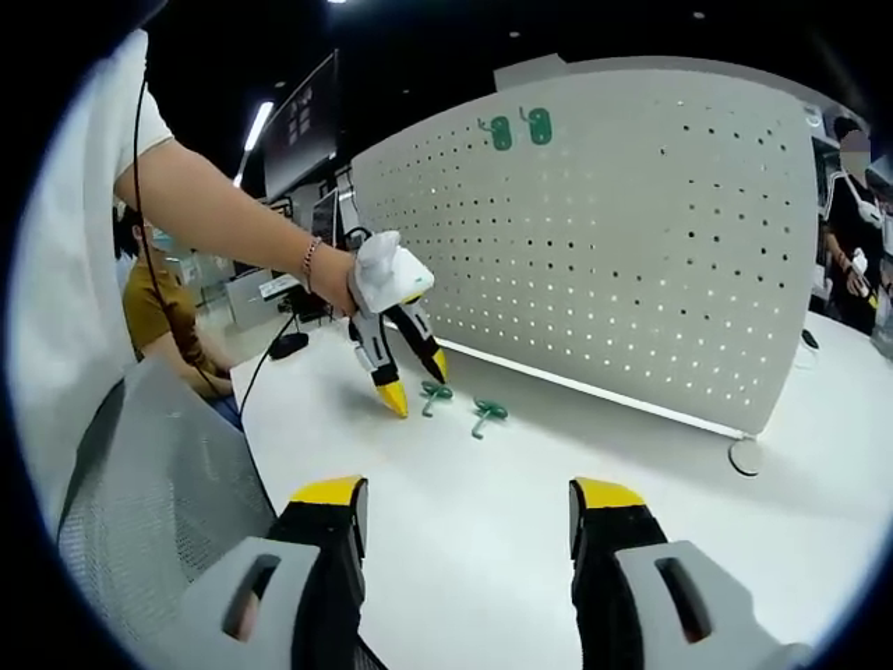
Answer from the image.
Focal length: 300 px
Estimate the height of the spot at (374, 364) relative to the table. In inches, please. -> 2.9 inches
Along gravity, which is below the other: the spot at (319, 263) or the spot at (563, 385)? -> the spot at (563, 385)
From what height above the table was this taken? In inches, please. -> 8.8 inches
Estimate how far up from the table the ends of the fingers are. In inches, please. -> 4.6 inches
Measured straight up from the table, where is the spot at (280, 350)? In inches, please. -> 0.6 inches
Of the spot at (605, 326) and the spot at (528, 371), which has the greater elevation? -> the spot at (605, 326)
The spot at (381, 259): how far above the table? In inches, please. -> 7.4 inches
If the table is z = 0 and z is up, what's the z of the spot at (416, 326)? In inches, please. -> 3.5 inches
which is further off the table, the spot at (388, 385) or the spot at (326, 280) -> the spot at (326, 280)
